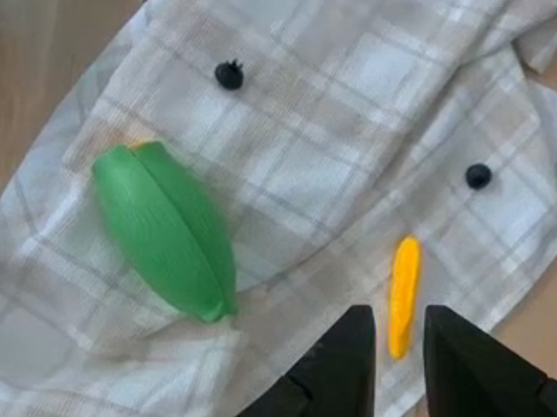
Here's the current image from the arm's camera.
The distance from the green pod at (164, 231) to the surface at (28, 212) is 8.9 cm.
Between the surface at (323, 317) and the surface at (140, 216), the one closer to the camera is the surface at (140, 216).
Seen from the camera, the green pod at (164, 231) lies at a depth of 25.1 cm.
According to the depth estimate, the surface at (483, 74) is 32.5 cm from the camera.
